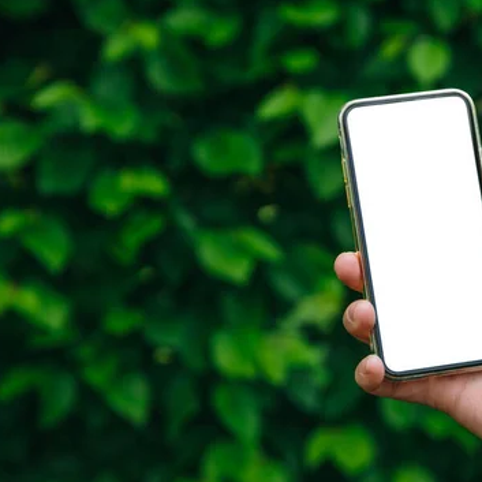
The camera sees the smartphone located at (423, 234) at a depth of 27 inches.
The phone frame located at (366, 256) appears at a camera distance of 26 inches.
